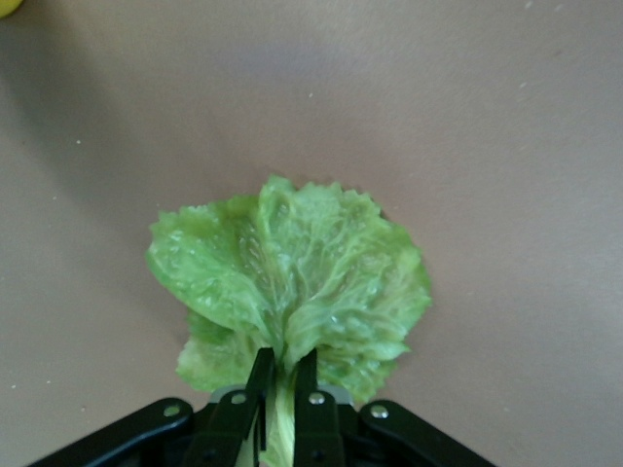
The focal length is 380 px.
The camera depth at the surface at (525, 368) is 14.6 cm.
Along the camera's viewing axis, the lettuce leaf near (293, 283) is 15.0 cm out.
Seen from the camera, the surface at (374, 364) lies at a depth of 15.1 cm.
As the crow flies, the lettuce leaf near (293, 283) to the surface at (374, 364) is 4.6 cm.
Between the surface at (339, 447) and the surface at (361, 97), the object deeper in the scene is the surface at (361, 97).
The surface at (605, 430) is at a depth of 14.3 cm.
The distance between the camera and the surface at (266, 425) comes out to 13.4 cm.
